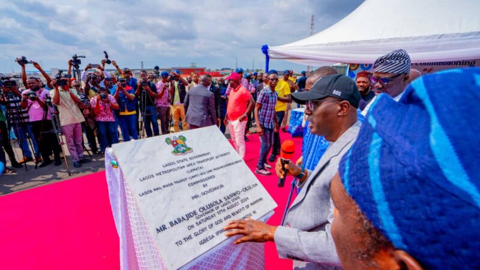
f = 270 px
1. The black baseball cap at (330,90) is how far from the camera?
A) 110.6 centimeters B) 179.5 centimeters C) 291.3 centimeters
A) 110.6 centimeters
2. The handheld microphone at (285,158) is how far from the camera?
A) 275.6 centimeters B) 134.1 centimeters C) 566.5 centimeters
B) 134.1 centimeters
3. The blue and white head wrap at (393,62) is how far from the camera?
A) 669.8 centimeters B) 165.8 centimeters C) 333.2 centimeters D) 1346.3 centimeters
B) 165.8 centimeters
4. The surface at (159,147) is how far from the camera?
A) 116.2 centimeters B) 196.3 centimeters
A) 116.2 centimeters
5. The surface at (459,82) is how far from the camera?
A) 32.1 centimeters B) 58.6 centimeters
B) 58.6 centimeters
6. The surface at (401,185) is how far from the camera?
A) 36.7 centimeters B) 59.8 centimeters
B) 59.8 centimeters
